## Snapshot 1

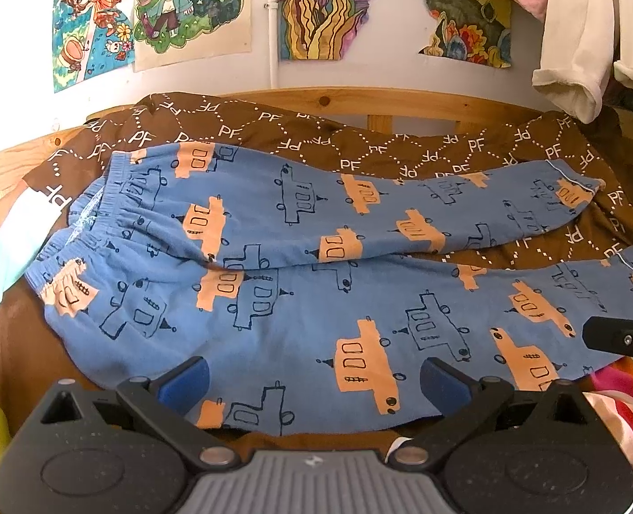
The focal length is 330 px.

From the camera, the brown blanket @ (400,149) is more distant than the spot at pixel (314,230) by 0.20 m.
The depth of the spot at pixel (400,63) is 0.59 m.
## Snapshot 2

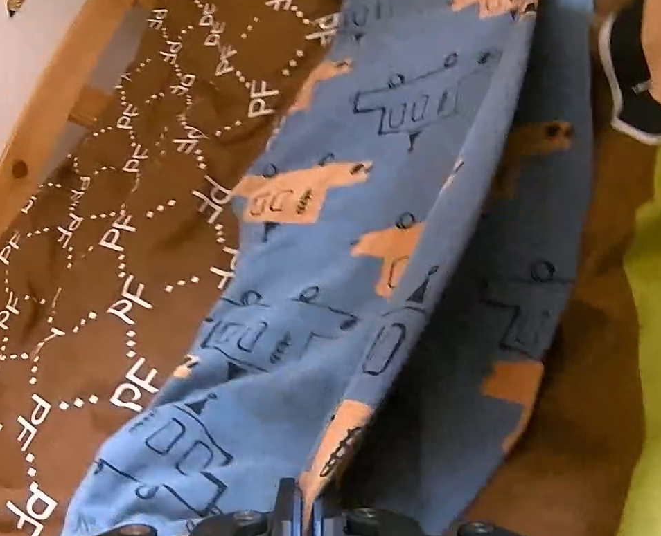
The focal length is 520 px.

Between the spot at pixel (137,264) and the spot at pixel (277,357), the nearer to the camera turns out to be the spot at pixel (277,357).
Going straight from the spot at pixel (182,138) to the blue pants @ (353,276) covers 0.24 m.
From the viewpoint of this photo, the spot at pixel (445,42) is 0.28 m away.
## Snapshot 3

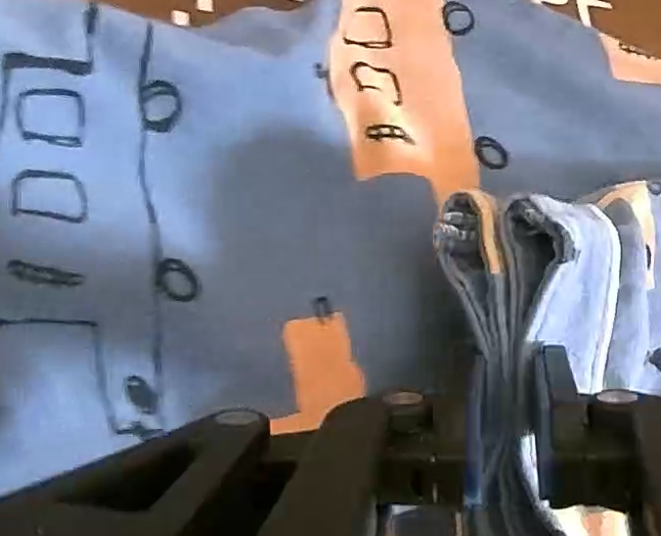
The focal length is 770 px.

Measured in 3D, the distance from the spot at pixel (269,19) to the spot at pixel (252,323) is 0.07 m.
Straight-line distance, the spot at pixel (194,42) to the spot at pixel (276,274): 0.05 m.
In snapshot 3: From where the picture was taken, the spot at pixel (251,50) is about 0.17 m away.
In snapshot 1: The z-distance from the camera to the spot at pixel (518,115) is 0.57 m.
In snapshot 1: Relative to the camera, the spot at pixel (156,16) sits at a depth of 0.50 m.
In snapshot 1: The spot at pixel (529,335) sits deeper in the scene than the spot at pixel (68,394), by 0.16 m.
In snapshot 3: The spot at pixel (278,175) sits 0.18 m from the camera.
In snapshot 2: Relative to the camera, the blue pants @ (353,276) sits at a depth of 0.24 m.
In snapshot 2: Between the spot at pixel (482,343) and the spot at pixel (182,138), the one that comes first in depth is the spot at pixel (482,343).
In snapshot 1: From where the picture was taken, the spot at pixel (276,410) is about 0.18 m away.
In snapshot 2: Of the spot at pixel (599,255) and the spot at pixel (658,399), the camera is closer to the spot at pixel (658,399).
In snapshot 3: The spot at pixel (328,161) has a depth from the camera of 0.18 m.
